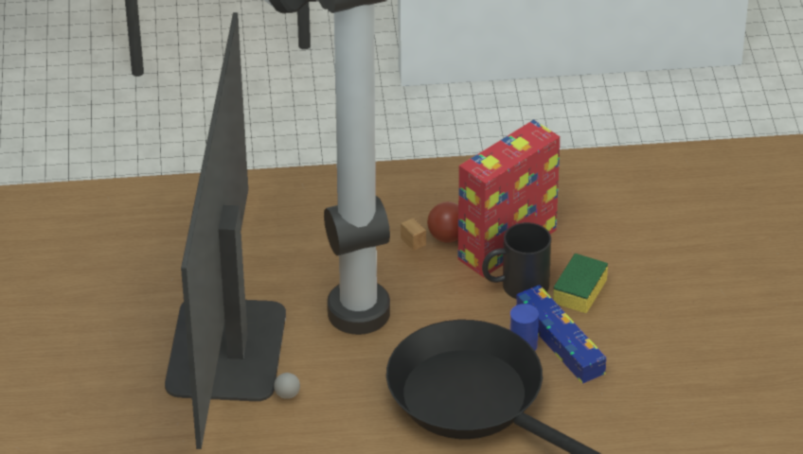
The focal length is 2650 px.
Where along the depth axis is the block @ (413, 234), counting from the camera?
430 cm
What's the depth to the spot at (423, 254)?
431 cm
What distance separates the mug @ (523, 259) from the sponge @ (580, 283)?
11 cm
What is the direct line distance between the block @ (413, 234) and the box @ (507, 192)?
19 cm
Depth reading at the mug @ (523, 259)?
417 cm
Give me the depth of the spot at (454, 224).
429 cm
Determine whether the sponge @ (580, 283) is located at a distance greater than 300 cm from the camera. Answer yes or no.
yes
